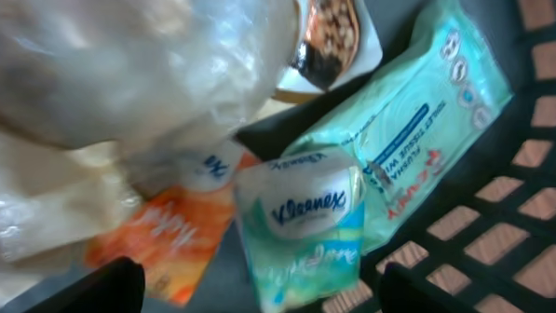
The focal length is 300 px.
<question>Gripper pointing at the white-teal Kleenex tissue pack at pixel (305, 233) with under 3 cm of offset from its axis? (Y/N)</question>
<answer>Y</answer>
<question>fingertips to the basket at pixel (481, 233) under 6 cm? (Y/N)</question>
<answer>N</answer>
<question>how far ahead of the gripper tips is the white-teal Kleenex tissue pack at pixel (305, 233) along its axis</question>
<answer>Approximately 3 cm</answer>
